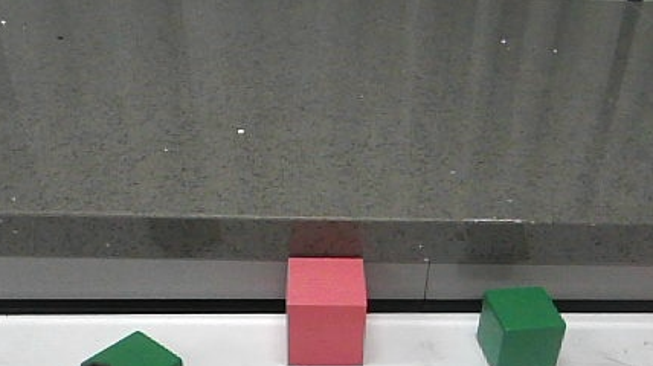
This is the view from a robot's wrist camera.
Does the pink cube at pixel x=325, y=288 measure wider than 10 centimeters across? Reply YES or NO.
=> NO.
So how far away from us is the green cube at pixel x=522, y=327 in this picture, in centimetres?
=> Approx. 55.1 centimeters.
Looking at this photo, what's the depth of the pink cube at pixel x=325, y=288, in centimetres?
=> Approx. 55.9 centimeters.
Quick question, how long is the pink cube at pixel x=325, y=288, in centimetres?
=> Approx. 8.3 centimeters.
